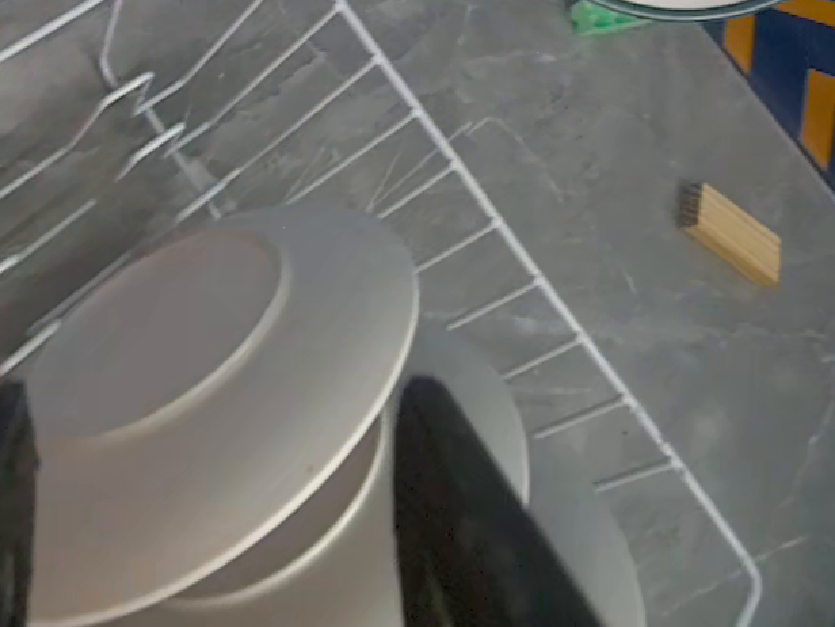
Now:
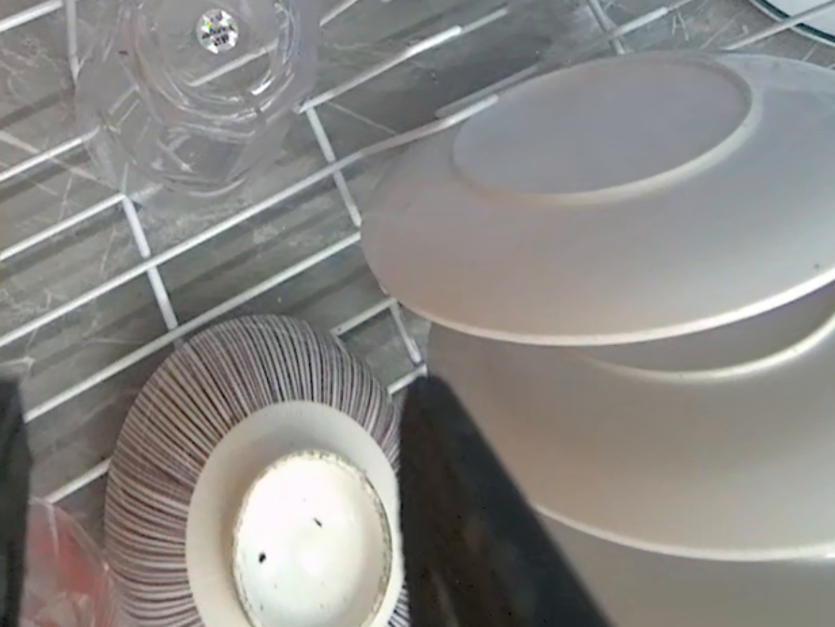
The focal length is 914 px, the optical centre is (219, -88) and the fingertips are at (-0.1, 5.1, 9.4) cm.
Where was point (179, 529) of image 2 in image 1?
out of view
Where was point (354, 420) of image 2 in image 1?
out of view
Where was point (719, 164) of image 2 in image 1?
[255, 353]
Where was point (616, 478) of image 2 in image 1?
out of view
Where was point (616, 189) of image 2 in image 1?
[166, 408]
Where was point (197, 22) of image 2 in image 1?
out of view
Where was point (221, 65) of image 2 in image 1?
out of view
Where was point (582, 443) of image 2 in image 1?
out of view
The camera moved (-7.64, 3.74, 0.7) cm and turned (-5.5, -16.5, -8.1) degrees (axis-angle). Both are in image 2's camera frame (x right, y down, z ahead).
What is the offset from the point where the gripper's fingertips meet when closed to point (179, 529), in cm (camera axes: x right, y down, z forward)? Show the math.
Same point in image 1: out of view, so can't triangulate
Estimated depth ~ 27.9 cm
Right of the camera ~ -1.2 cm
Down from the camera ~ 17.6 cm
Offset = (right, down, depth) - fingertips = (-1.2, 17.6, 27.9) - (-0.1, 5.1, 9.4) = (-1.1, 12.5, 18.5) cm
Between the fingers? no
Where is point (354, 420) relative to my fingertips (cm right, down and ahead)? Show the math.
Same point in image 1: out of view, so can't triangulate
Estimated depth ~ 29.3 cm
Right of the camera ~ 4.3 cm
Down from the camera ~ 15.2 cm
Offset = (right, down, depth) - fingertips = (4.3, 15.2, 29.3) - (-0.1, 5.1, 9.4) = (4.4, 10.1, 19.9) cm
Between the fingers? no
